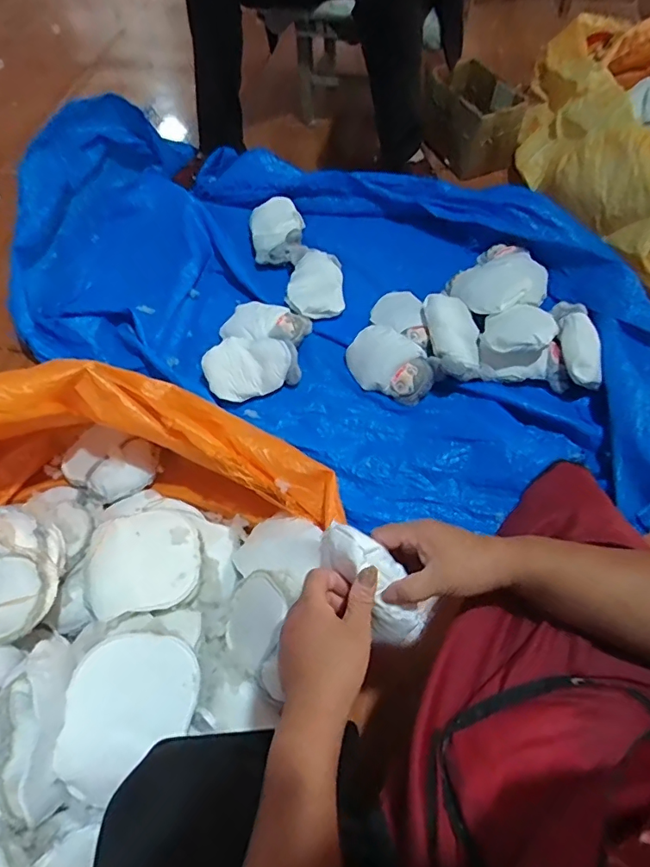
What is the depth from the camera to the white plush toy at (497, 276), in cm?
105.2
